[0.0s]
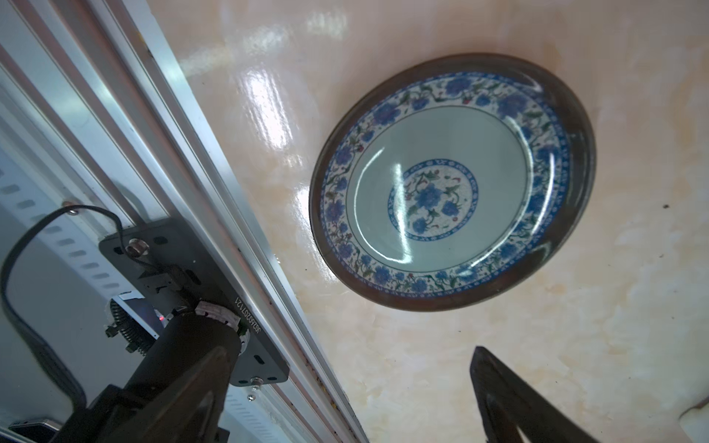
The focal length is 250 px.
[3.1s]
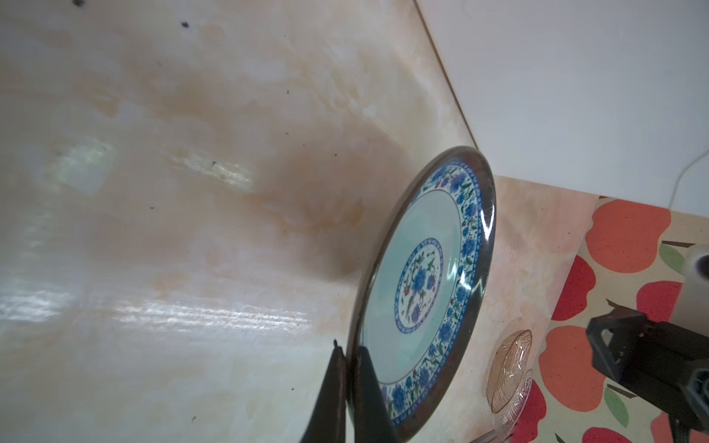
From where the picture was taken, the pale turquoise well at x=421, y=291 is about 6.2 inches away.
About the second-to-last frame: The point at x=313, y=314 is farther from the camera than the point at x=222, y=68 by 3.8 inches.
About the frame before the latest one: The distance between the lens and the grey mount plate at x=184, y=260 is 7.0 inches.
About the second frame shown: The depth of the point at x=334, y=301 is 7.3 inches.
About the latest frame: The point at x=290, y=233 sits 6.0 inches from the camera.
